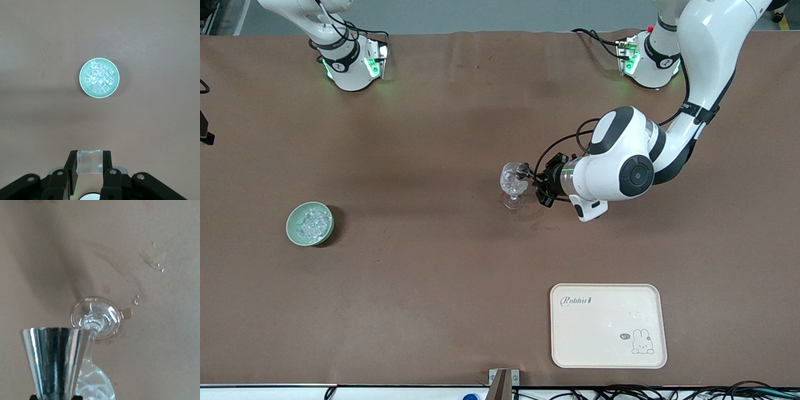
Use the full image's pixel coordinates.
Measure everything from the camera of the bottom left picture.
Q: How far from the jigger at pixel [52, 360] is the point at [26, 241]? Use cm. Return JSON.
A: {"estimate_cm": 21}
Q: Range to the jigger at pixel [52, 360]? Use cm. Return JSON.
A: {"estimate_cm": 13}
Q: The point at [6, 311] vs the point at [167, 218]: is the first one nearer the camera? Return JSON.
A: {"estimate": false}
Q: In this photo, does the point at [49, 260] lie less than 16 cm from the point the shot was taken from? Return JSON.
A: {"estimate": false}
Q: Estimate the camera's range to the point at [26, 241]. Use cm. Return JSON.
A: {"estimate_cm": 30}
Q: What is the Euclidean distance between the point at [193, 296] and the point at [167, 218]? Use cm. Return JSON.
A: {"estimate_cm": 10}
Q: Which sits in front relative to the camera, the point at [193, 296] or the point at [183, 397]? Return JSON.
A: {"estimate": "point at [193, 296]"}
